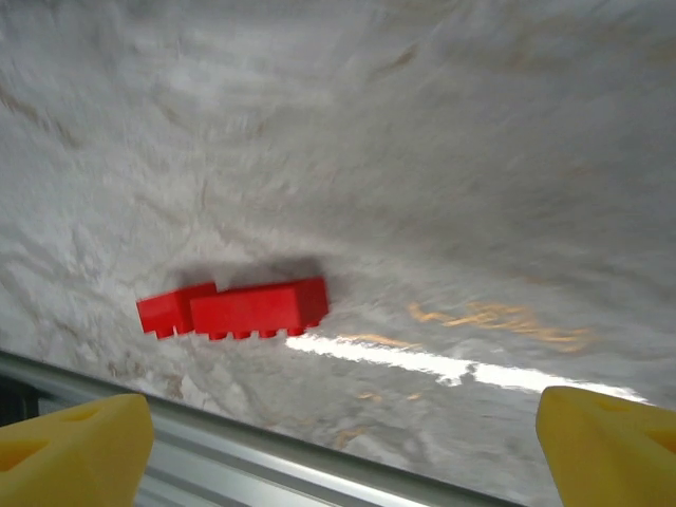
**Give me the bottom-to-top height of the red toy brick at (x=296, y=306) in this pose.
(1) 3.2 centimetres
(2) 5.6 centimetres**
(1)

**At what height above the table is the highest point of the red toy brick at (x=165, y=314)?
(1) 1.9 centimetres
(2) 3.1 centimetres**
(2)

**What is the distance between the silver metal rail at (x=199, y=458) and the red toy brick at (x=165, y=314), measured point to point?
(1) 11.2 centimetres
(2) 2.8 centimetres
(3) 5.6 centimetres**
(1)

